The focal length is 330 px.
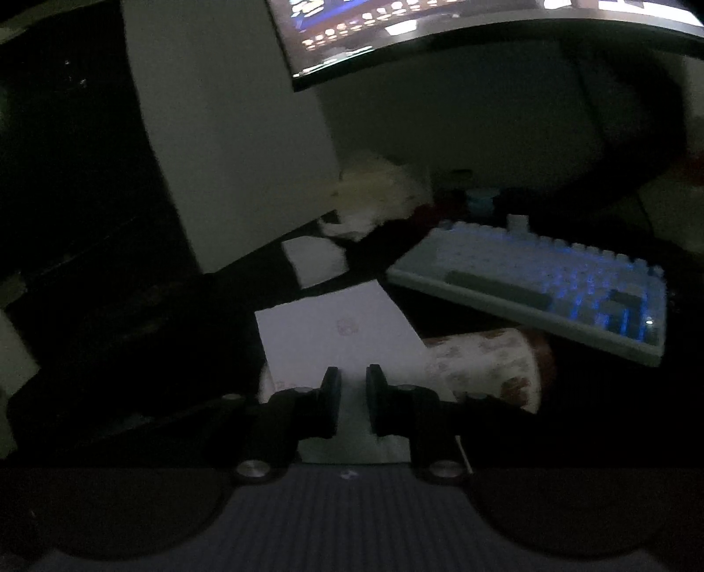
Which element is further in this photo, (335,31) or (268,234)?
(268,234)

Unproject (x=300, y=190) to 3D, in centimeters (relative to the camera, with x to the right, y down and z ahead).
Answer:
(-15.8, -32.6, 96.1)

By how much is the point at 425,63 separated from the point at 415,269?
1.332ft

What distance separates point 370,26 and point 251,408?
0.35 metres

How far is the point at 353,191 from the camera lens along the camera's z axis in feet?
1.76

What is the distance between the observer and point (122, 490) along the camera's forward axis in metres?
0.04

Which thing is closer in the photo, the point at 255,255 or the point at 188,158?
the point at 255,255

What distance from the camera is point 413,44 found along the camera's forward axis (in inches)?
9.31

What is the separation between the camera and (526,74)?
0.36 metres

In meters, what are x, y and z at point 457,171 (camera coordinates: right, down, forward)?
(0.195, -0.233, 0.557)

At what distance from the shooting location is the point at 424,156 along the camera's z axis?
0.59 metres

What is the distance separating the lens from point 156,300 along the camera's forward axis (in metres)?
0.44

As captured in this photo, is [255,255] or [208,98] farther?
[208,98]

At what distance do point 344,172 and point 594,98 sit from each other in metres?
0.44

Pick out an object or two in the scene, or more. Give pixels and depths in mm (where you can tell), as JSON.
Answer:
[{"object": "curved monitor", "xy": [440, 31], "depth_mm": 211}, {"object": "white paper tissue", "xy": [339, 339], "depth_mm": 170}, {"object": "backlit keyboard", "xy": [536, 281], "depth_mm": 286}, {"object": "patterned cup", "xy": [489, 365]}]

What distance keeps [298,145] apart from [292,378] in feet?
2.81

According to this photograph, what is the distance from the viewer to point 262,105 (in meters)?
0.87

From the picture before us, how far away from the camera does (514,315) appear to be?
0.904ft
